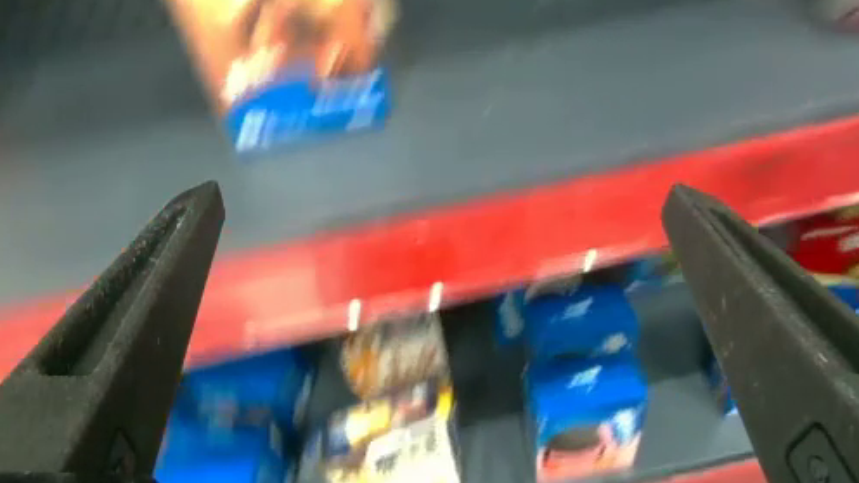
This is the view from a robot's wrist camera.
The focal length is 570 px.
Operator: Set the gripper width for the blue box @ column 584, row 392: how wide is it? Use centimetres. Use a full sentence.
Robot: The estimated width of the blue box @ column 584, row 392 is 9.3 centimetres.
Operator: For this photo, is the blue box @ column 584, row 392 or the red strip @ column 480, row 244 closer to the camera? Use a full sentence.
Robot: Of the blue box @ column 584, row 392 and the red strip @ column 480, row 244, the shallower in depth is the red strip.
